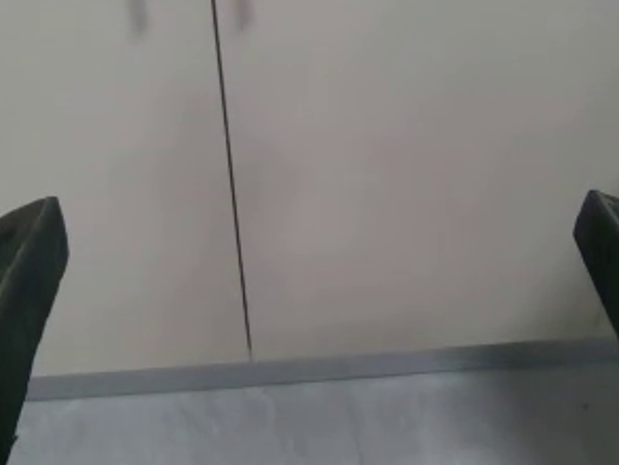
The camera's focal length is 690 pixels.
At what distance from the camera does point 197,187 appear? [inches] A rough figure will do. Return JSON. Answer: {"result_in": 26}
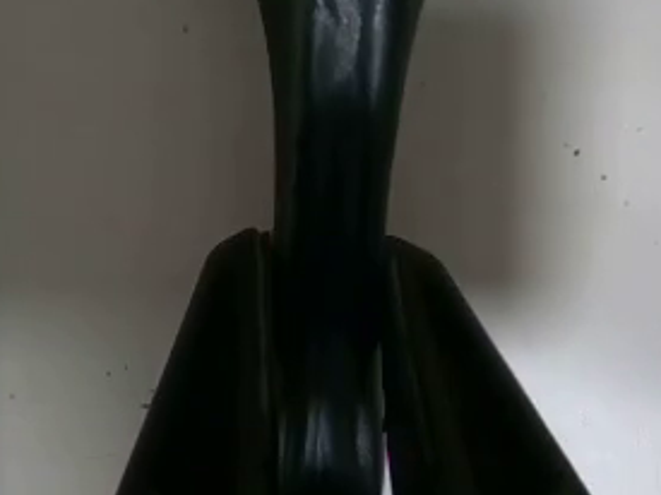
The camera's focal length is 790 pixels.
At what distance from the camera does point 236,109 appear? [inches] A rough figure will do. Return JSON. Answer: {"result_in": 5}
